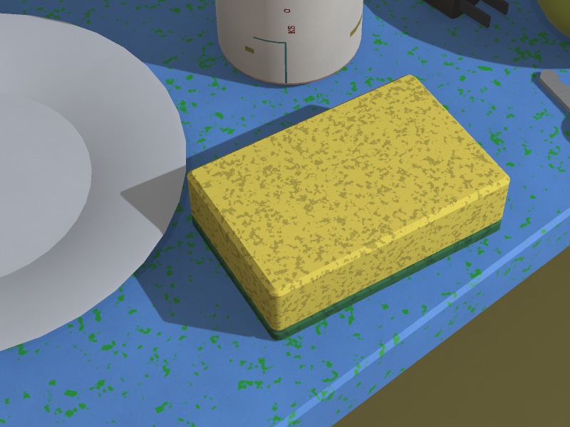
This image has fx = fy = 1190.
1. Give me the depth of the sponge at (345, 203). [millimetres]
Close to 448 millimeters.
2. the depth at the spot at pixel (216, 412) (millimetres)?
The spot at pixel (216, 412) sits about 429 millimeters away.
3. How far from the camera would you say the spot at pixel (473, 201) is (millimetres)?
Roughly 451 millimeters from the viewpoint.
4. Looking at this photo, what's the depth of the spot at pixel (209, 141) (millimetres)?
512 millimeters from the camera.
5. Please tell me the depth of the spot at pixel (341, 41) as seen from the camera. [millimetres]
Maybe 519 millimeters.
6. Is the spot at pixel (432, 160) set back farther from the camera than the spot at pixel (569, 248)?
no
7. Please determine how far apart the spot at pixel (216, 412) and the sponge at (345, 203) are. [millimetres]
approx 91 millimeters
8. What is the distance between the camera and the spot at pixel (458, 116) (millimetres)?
Estimated at 519 millimeters.
